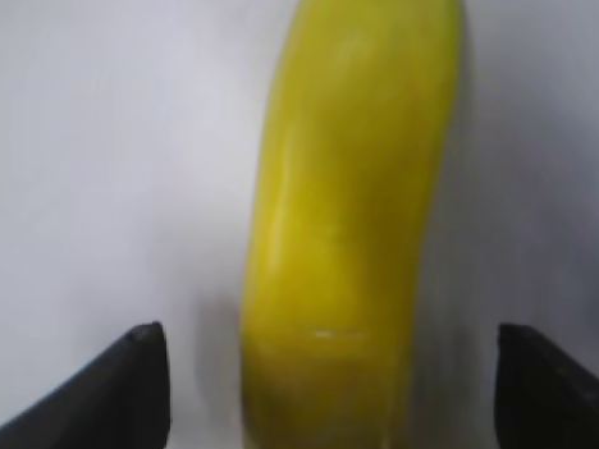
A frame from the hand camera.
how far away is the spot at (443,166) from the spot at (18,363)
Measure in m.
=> 0.097
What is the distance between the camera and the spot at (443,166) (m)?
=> 0.117
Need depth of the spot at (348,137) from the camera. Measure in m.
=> 0.103
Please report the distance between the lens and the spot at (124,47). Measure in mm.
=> 116
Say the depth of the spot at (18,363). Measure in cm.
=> 13.7
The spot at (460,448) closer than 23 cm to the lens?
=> yes
